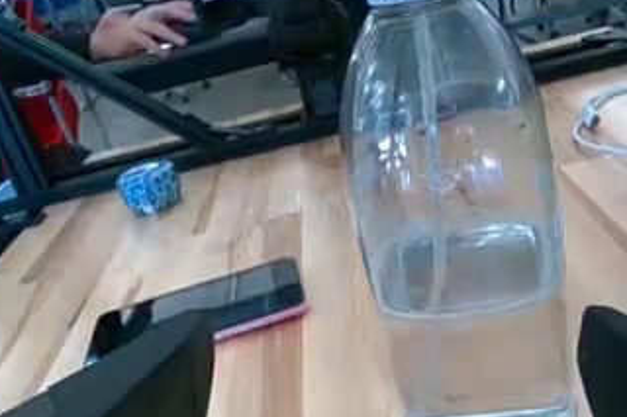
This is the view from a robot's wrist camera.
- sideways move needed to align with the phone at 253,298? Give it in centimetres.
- Left by 7.4 centimetres.
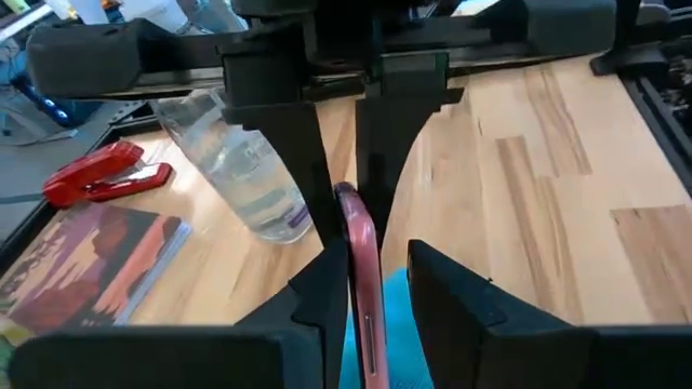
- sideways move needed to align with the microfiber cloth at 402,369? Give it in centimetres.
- Right by 2.5 centimetres.
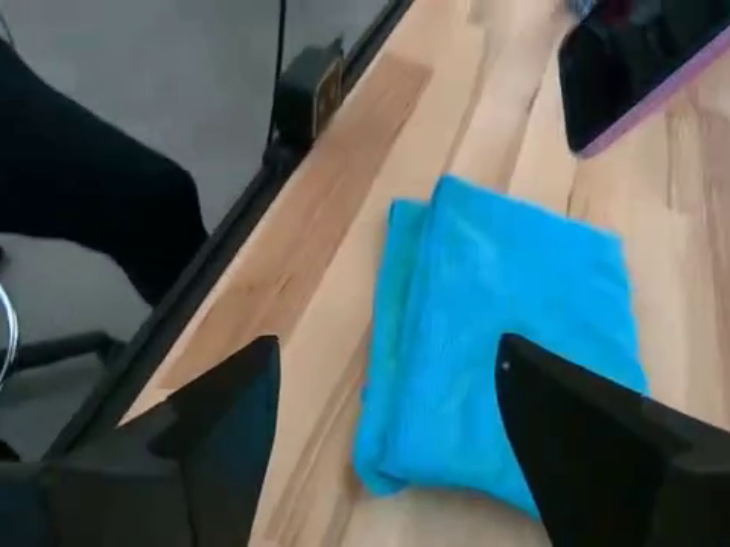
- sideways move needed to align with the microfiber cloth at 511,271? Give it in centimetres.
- Right by 9.0 centimetres.
